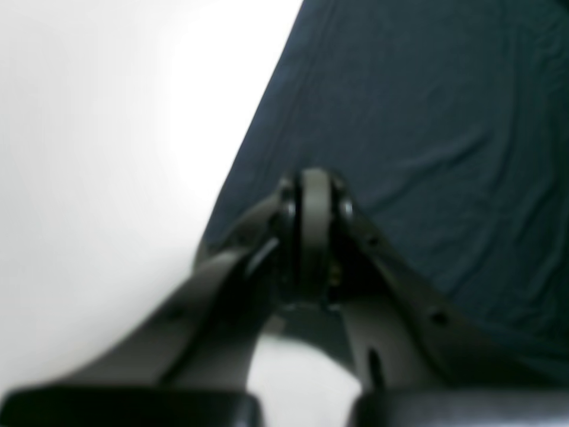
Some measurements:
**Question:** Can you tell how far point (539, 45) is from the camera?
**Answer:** 10.9 inches

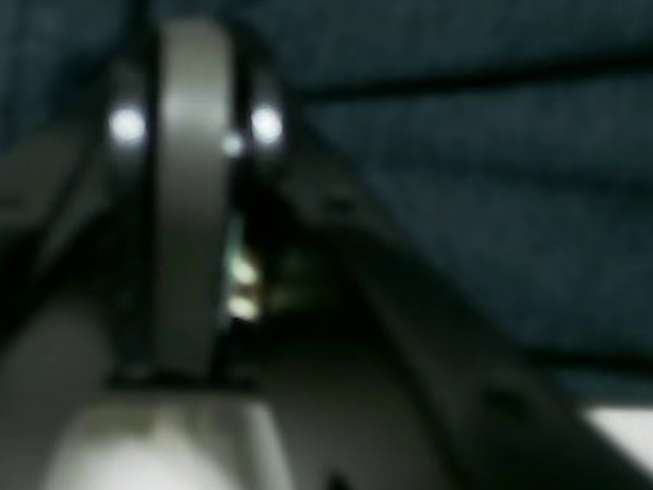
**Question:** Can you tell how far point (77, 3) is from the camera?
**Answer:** 4.8 inches

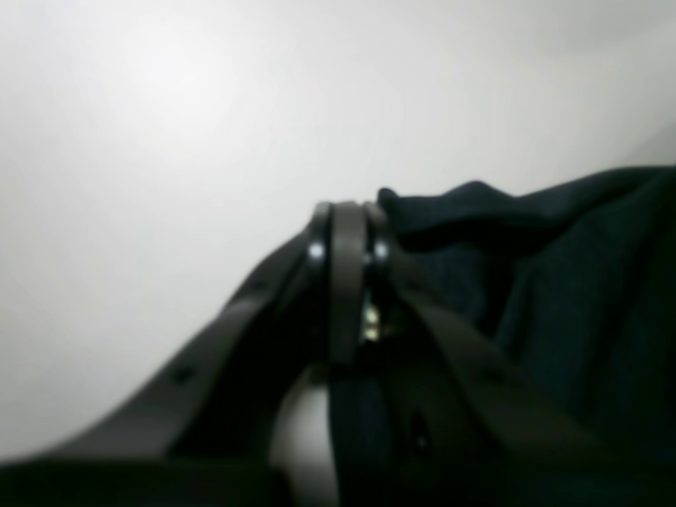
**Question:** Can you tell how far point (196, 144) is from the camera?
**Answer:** 4.8 inches

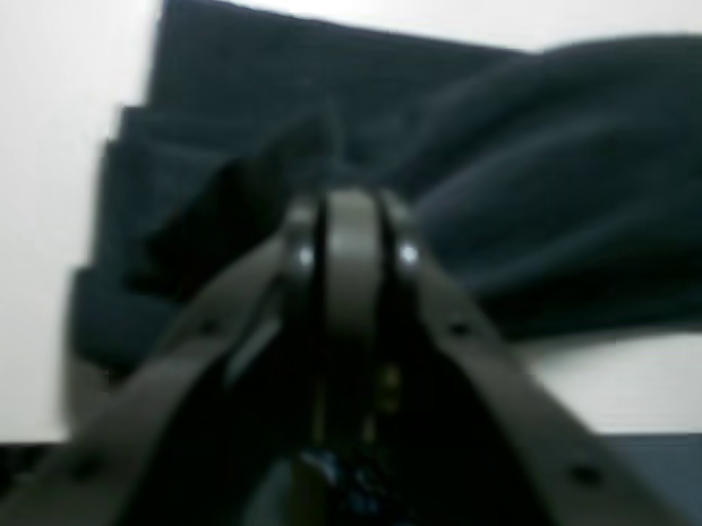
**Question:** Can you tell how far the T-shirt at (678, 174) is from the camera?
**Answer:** 9.3 inches

